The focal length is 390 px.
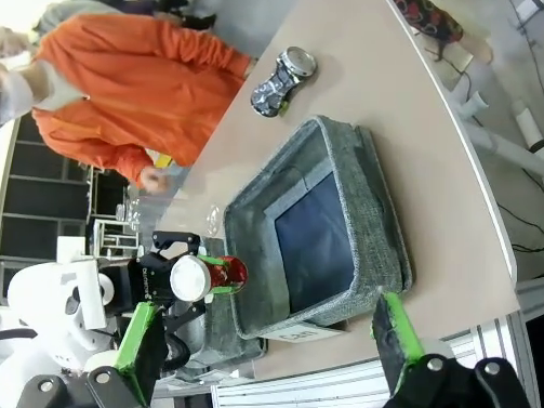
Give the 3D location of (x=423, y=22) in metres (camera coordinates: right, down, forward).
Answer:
(0.473, -0.561, 1.067)

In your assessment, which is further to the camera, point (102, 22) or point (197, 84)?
point (197, 84)

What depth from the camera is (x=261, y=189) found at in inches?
23.49

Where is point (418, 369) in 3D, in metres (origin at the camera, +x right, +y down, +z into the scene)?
(0.039, 0.044, 0.094)

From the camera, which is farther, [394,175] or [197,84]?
[197,84]

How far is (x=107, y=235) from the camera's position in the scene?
5.46 meters

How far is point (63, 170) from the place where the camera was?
6226 millimetres

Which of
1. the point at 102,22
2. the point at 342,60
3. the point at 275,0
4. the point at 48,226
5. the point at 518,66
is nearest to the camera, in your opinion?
the point at 342,60

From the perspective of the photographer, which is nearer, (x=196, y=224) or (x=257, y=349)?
(x=257, y=349)

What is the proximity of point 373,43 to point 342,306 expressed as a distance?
0.34 meters

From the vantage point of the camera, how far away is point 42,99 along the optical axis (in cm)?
92.6

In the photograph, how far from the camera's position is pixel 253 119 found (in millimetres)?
776

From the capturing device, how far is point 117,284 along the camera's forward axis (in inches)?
17.58

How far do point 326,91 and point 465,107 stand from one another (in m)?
0.23

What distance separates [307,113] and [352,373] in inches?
17.95

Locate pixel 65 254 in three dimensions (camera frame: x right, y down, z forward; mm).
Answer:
(-2897, 718, 4963)

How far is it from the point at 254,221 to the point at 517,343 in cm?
45.0

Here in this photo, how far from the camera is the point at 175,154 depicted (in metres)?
1.19

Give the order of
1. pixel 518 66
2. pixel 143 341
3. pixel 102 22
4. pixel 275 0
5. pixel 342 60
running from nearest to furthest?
pixel 143 341 → pixel 342 60 → pixel 102 22 → pixel 518 66 → pixel 275 0

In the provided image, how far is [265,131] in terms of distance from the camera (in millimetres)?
730

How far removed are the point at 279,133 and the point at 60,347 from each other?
0.50m

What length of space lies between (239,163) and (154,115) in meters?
0.41

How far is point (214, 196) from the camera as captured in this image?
930 mm
